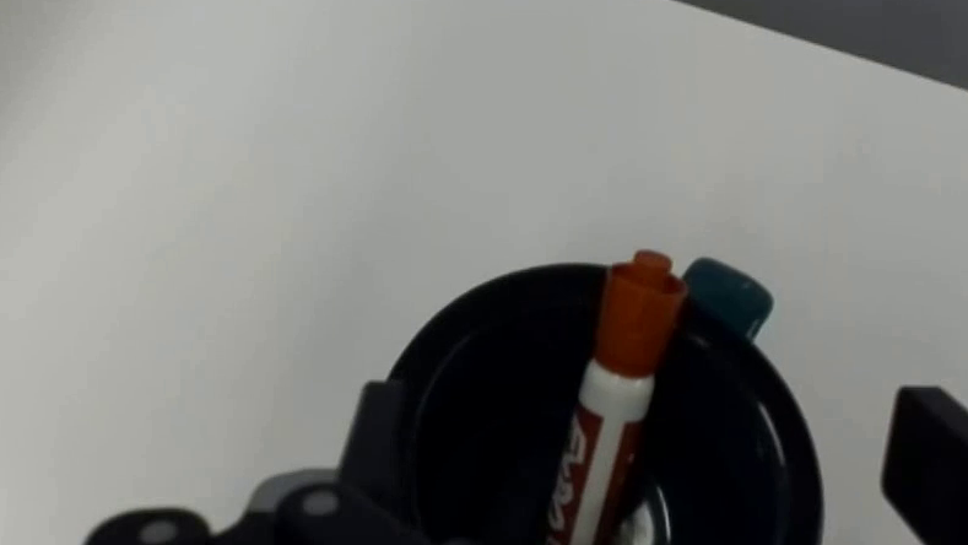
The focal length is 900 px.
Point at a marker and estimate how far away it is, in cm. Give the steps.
Position in the image: (642, 300)
Edges: (572, 417), (637, 437)
Apparent size = sqrt((637 - 572)^2 + (437 - 417)^2) = 68 px
Real size: about 1.5 cm
Depth = focal length * real size / apparent size = 900 * 1.5 / 68 = 19.9 cm
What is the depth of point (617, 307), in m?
0.197
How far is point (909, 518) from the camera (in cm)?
15.2
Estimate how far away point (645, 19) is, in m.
0.371
